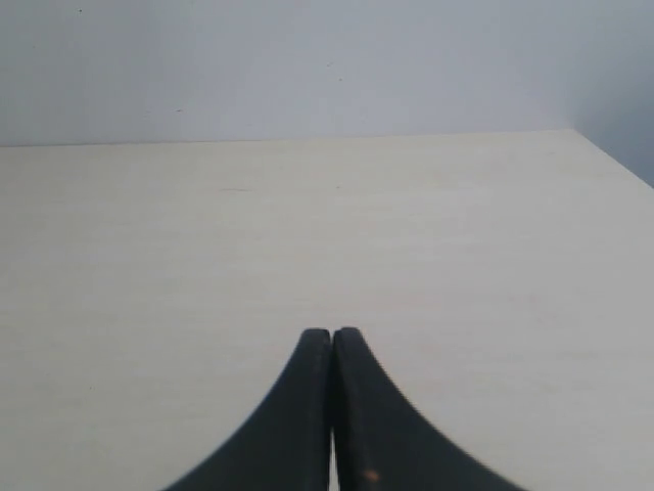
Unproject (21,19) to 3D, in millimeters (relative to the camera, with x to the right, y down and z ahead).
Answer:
(-333, -226, 558)

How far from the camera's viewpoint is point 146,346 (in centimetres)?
36.6

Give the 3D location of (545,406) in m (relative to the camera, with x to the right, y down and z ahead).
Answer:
(0.138, 0.113, 0.319)

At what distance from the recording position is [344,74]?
0.607 meters

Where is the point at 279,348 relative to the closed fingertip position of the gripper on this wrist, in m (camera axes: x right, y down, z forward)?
(-0.034, 0.054, 0.242)

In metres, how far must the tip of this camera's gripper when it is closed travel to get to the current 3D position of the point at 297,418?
0.042

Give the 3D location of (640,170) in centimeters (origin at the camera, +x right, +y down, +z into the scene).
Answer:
(43.6, -7.7, 70.4)

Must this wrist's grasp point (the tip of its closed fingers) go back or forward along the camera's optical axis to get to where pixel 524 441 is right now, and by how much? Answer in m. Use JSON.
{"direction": "forward", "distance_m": 0.179}

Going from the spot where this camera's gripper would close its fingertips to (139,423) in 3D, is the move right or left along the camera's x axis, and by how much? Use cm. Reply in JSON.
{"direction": "left", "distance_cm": 11.6}

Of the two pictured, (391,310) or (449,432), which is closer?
(449,432)

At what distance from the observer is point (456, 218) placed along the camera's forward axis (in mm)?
506

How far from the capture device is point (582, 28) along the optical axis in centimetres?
58.8

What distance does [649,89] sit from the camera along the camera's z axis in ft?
2.087

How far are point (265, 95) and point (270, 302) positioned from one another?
309 mm

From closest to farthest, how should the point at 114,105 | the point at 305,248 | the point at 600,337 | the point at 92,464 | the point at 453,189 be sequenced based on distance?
the point at 92,464, the point at 600,337, the point at 305,248, the point at 453,189, the point at 114,105

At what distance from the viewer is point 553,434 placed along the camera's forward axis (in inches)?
11.92

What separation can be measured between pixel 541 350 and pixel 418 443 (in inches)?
12.75

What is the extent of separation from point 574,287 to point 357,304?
0.179m

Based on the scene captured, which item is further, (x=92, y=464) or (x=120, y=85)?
(x=120, y=85)

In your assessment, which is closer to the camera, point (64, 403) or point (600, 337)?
point (64, 403)

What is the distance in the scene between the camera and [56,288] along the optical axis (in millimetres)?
419

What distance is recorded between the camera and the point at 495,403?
0.322m

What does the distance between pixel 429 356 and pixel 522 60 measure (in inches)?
16.41

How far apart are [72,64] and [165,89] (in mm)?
104

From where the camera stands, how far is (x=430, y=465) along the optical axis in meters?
0.065

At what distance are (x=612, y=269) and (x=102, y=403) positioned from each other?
40.8 centimetres

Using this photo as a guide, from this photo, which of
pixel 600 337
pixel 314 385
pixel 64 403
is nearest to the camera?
pixel 314 385
